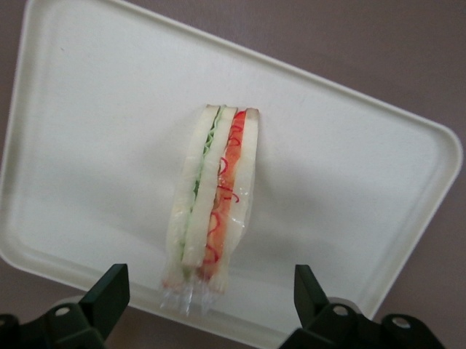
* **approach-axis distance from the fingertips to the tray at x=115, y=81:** 10.1 cm.
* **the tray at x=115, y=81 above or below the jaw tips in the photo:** Above.
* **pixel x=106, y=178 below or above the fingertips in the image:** Above.
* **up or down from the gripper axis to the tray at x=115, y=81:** Up.
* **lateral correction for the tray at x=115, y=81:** Left.
